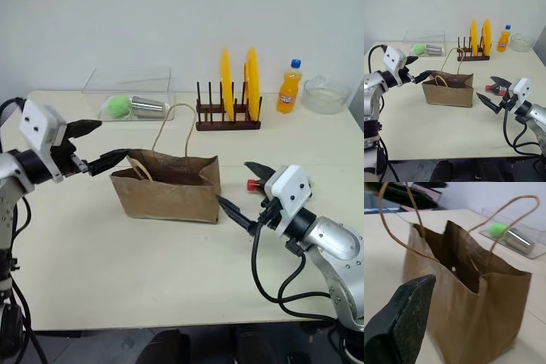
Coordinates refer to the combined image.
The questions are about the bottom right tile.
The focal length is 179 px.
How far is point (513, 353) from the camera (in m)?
0.260
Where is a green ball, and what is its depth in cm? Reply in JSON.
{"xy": [496, 230], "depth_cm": 61.5}
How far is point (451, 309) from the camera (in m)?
0.191
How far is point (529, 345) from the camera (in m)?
0.279
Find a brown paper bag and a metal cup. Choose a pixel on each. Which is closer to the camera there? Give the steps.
Brown paper bag: pixel (467, 314), depth ≈ 17.4 cm
Metal cup: pixel (518, 241), depth ≈ 57.9 cm
Depths: 17.4 < 57.9
Closer to the camera: brown paper bag
